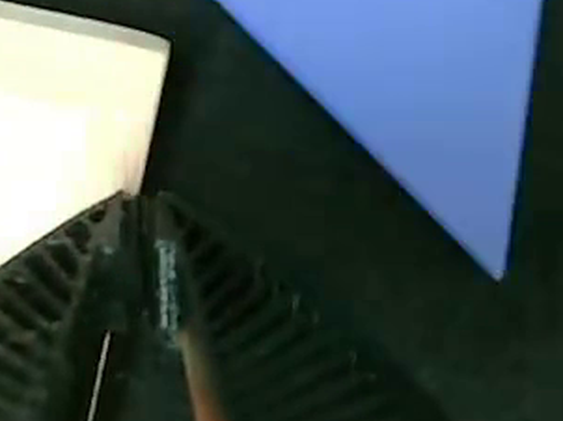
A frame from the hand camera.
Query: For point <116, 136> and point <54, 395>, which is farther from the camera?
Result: point <116, 136>
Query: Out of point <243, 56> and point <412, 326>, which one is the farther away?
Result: point <412, 326>
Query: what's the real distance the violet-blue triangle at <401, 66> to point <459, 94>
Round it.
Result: approximately 1 centimeter
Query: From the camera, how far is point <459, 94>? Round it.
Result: approximately 12 centimeters
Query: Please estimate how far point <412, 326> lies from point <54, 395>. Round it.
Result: approximately 7 centimeters
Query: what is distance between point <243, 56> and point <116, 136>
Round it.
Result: approximately 2 centimeters
